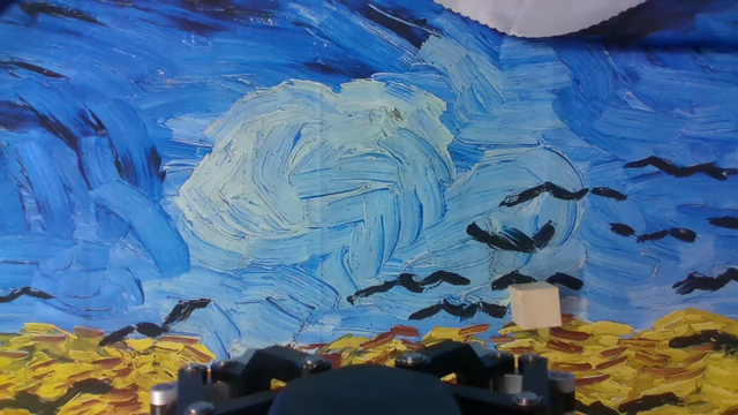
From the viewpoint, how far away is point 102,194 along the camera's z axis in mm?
420

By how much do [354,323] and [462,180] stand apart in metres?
0.146

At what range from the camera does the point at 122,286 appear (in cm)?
42.0

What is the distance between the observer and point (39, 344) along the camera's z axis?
1.368ft

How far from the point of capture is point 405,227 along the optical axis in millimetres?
424

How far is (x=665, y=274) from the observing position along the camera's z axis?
429 millimetres

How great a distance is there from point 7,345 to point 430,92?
396 mm

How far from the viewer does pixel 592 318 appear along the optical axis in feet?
1.402

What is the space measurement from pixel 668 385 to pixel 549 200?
0.593ft

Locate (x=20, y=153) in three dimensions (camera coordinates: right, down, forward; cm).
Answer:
(-28.1, -3.9, 41.8)

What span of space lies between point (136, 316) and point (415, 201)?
0.243 meters

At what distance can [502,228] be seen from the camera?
1.398 feet

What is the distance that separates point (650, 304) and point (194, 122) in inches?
15.75

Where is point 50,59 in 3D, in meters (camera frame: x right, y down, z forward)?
(-0.257, -0.114, 0.418)

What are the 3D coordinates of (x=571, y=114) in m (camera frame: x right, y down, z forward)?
(0.163, -0.072, 0.427)

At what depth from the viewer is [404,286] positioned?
0.424m

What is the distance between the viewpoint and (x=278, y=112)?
42.2cm

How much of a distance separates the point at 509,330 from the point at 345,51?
26.3 cm
